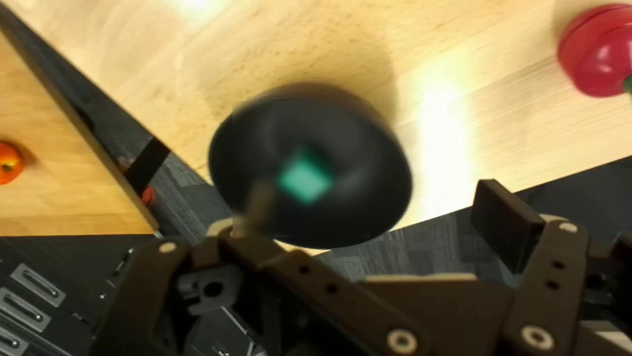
What is the distance between the camera and the spot at (273, 301)? Answer in a sentence.
=> It's roughly 9.0 centimetres from the lens.
As seen in the photo, which lies farther from the camera: the spot at (499, 16) or the spot at (21, 56)? Tell me briefly.
=> The spot at (21, 56), I'd say.
Say which is more distant from the camera: the spot at (364, 338) or the spot at (25, 207). Answer in a sentence.
=> I think the spot at (25, 207).
How far off is the spot at (69, 169) from whoever took this picture? Answer in a sentence.
=> It's about 83.1 centimetres away.
please estimate depth for the spot at (539, 19)
Answer in a sentence.
=> It's about 25.3 centimetres away.
what is distance between the spot at (21, 56) and the spot at (499, 16)
Tell me briefly.
=> ~76.2 centimetres
Quick check: how far is the spot at (69, 169) from the spot at (364, 338)? Answer in a sentence.
=> They're about 95.8 centimetres apart.
